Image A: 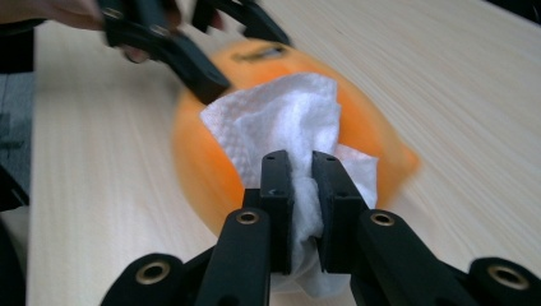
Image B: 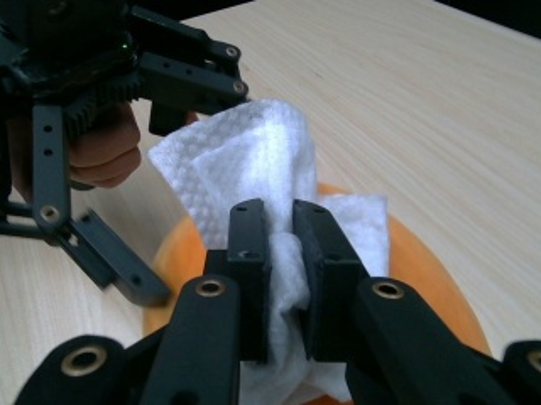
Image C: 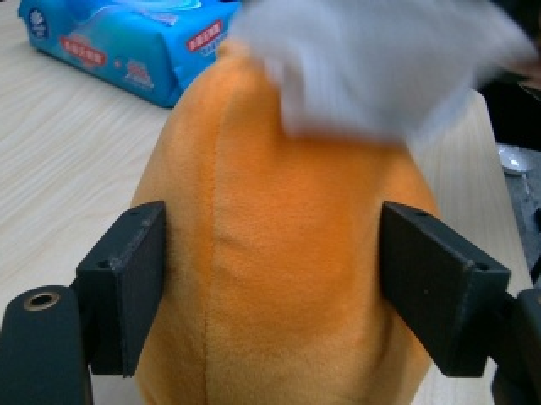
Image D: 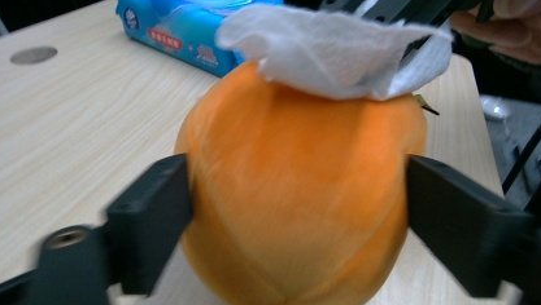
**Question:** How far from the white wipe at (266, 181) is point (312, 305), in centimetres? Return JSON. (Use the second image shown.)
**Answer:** {"estimate_cm": 4.3}

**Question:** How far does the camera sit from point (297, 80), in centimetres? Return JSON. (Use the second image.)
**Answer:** {"estimate_cm": 39.3}

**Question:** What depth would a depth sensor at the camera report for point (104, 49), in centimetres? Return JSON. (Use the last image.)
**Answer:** {"estimate_cm": 35.7}

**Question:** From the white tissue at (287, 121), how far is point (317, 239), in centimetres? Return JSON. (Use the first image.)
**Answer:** {"estimate_cm": 5.3}

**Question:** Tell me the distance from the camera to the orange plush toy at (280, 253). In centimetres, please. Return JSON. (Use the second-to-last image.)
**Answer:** {"estimate_cm": 7.8}

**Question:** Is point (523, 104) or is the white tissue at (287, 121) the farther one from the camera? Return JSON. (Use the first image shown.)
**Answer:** {"estimate": "point (523, 104)"}

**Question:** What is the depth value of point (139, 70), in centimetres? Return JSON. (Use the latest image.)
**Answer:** {"estimate_cm": 32.3}

